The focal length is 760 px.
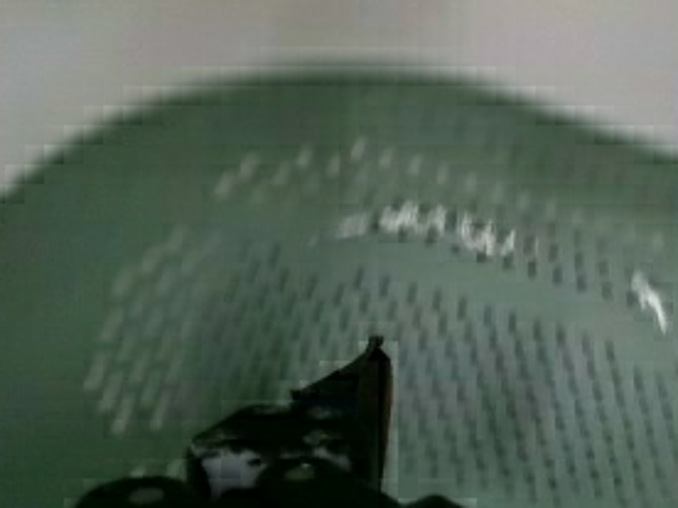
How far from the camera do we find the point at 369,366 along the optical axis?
0.144 metres

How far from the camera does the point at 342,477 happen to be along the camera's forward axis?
10.1 cm

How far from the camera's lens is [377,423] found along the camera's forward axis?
0.124 metres

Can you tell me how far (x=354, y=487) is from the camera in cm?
9.9

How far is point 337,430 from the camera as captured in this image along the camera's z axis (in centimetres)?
11.7

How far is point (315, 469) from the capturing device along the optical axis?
0.102 metres
